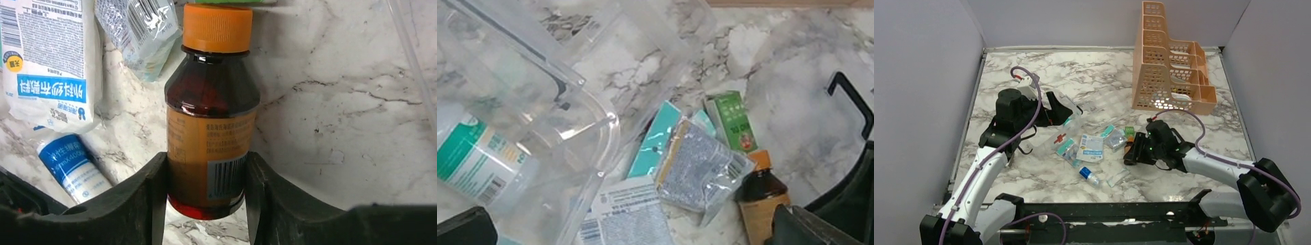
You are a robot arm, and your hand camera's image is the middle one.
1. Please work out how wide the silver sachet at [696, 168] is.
~65 millimetres
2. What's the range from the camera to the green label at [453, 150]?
~276 millimetres
